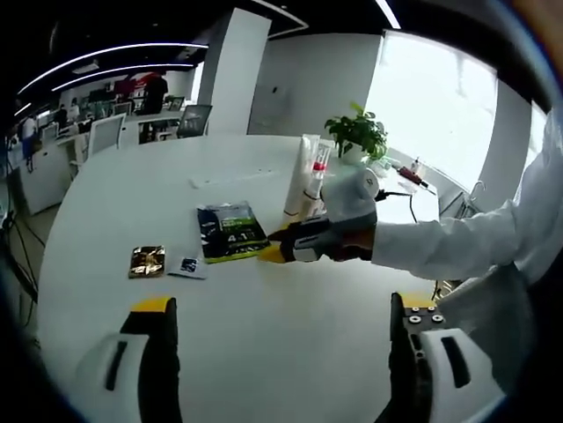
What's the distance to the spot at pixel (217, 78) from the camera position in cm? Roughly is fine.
About 205cm.
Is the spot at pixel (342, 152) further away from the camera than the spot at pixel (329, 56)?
No.
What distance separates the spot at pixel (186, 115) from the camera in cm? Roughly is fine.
Estimated at 179cm.
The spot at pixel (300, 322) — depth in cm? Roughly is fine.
About 21cm from the camera.
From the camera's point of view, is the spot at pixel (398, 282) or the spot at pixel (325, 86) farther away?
The more distant is the spot at pixel (325, 86).
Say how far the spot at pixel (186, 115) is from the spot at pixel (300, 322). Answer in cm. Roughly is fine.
roughly 237cm
